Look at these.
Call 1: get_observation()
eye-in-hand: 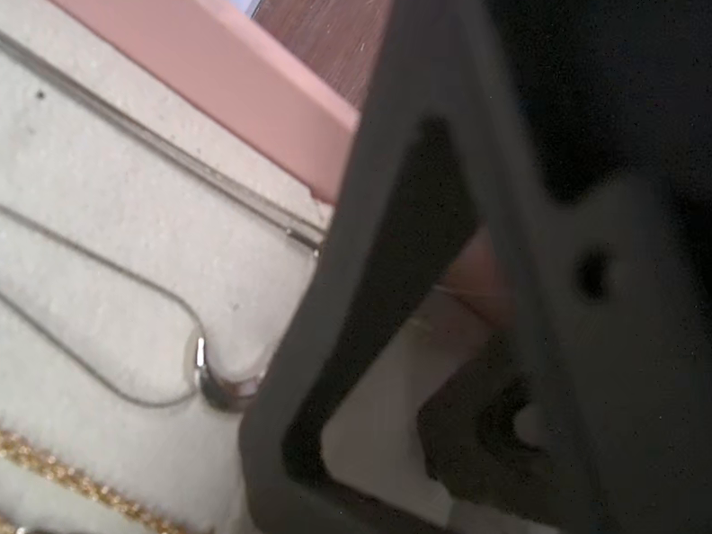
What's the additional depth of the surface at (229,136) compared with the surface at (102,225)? Estimated 0.029 m.
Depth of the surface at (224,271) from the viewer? I'd estimate 0.113 m.
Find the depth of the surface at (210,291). It's about 0.111 m away.
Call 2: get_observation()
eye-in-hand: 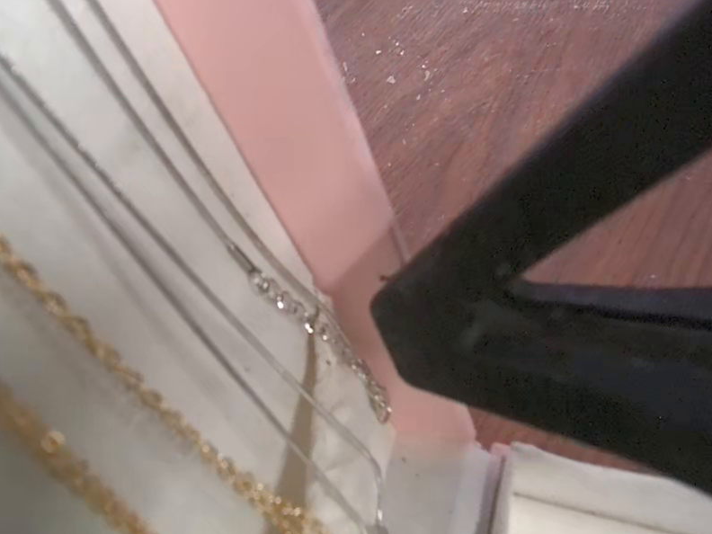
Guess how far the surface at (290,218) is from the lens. Approximately 0.122 m.
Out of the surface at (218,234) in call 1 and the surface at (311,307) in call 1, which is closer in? The surface at (311,307) in call 1 is the nearer one.
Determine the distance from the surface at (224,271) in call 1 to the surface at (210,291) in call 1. About 0.005 m.
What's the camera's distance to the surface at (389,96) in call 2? Roughly 0.361 m.
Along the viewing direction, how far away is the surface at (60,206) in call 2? Estimated at 0.085 m.
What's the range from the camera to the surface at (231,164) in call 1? Approximately 0.118 m.
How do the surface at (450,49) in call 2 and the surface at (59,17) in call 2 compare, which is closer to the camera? The closer one is the surface at (59,17) in call 2.
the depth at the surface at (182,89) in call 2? About 0.099 m from the camera.
